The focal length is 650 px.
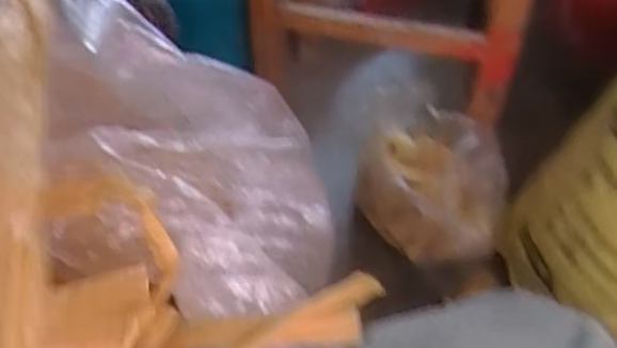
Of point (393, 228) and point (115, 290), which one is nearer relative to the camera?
point (115, 290)

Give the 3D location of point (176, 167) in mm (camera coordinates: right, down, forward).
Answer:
(-84, -4, 410)

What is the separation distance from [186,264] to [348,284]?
0.318 ft

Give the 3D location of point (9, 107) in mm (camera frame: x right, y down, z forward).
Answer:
(-114, -26, 247)

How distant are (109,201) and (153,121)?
98 millimetres

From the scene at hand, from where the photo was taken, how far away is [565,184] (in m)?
0.68

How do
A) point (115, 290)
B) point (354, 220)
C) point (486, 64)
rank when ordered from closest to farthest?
point (115, 290) < point (486, 64) < point (354, 220)

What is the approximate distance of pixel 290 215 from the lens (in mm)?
439

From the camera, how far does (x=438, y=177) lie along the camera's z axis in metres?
0.78

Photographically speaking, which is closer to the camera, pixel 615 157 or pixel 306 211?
pixel 306 211

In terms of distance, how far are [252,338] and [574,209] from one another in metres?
0.43

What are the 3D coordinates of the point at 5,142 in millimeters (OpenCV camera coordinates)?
(-110, -11, 235)

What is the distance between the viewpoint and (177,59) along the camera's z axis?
41.4cm

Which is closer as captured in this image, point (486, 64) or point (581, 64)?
point (486, 64)

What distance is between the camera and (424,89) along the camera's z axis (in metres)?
0.98

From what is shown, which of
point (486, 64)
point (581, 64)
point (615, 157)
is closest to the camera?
point (615, 157)

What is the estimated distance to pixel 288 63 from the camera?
101.2 cm

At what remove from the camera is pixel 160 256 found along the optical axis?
364 millimetres

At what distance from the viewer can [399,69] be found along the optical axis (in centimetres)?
106.9

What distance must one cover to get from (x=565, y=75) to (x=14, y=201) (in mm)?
1240

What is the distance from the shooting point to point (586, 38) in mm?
1201

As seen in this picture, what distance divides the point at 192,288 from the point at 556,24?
0.99 m

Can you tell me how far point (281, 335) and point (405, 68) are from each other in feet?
2.53
